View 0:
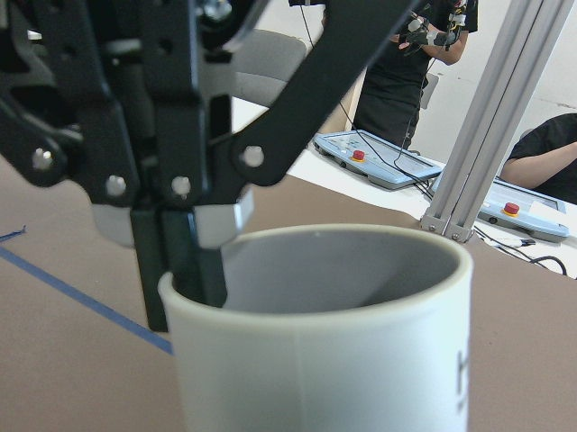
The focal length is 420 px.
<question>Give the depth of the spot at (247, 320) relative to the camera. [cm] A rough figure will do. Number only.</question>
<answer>8</answer>
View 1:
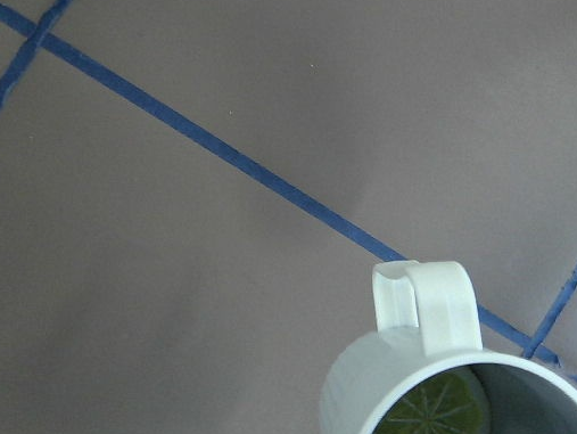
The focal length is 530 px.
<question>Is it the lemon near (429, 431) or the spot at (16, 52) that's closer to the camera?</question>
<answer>lemon near (429, 431)</answer>
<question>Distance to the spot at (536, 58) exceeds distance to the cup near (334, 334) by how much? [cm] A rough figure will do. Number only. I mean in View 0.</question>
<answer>39</answer>
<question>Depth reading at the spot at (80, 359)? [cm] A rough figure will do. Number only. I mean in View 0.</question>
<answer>31</answer>
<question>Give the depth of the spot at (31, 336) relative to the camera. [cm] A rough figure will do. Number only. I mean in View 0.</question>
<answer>32</answer>
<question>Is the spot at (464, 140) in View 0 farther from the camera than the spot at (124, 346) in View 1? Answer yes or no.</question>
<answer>yes</answer>
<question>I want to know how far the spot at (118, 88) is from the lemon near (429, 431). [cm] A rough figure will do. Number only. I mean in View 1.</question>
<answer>26</answer>
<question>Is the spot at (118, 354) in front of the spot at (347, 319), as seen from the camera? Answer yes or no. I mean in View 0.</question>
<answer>no</answer>
